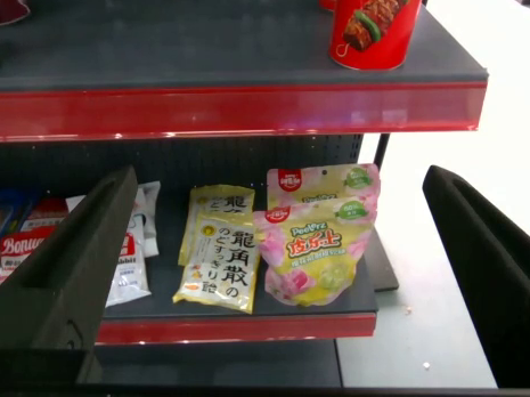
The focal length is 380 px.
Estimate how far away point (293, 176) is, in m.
0.561
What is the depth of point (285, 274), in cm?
56.5
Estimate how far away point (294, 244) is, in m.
0.542
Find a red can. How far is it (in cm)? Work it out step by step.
Pixel: (376, 13)
Opposite edges: (333, 27), (413, 27)
Apparent size = 413 - 333 = 80 px
Actual size ≈ 6.0 cm
Depth = focal length × actual size / apparent size = 380 × 6.0 / 80 = 28.5 cm
